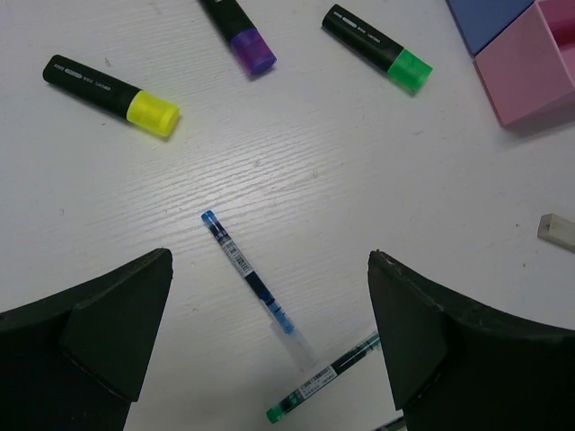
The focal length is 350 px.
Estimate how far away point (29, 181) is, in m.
0.26
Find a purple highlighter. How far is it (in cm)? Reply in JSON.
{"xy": [238, 30], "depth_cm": 28.6}
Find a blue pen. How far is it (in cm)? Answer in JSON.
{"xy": [238, 259], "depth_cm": 26.5}
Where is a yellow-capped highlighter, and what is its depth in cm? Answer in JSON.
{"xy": [122, 99], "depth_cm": 26.5}
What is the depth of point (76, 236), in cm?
26.1
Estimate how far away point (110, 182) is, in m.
0.27
